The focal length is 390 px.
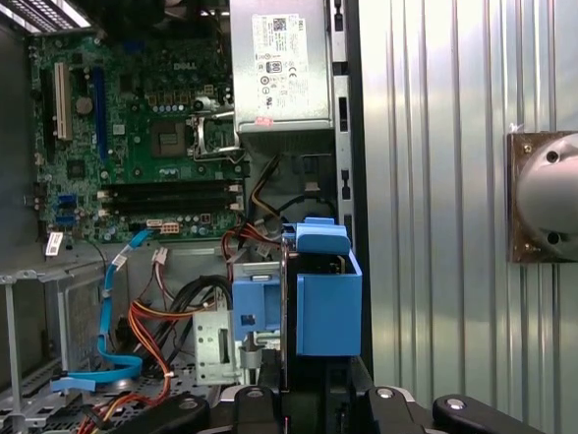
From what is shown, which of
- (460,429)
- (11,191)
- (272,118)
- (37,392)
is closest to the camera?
(460,429)

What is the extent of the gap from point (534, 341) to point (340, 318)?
18.84 inches

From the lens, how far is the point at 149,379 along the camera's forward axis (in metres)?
0.414

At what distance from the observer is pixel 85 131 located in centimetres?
45.0

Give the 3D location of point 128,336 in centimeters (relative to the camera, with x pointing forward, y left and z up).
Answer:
(43.0, 17.8, -13.2)

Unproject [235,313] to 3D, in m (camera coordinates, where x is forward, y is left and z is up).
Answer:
(0.303, 0.042, -0.075)

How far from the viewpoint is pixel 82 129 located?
45.0cm

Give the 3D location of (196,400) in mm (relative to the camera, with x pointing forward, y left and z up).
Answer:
(105, 25, -50)

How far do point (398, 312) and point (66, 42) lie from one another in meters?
0.509

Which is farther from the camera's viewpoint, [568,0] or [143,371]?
[568,0]

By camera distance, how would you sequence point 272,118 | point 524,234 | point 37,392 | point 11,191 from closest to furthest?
point 272,118 → point 37,392 → point 11,191 → point 524,234

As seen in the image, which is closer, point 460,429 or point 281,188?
point 460,429

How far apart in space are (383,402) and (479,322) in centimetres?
43.6

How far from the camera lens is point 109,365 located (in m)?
0.395

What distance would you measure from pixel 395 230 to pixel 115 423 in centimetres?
35.3

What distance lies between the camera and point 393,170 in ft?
1.562

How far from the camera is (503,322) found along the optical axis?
0.479m

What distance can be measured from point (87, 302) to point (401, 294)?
0.349m

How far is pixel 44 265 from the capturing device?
1.395ft

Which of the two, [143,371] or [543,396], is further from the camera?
[543,396]

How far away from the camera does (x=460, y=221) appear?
47.6cm

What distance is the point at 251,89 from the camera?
1.021 feet

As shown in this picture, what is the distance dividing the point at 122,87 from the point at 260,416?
44.5 centimetres
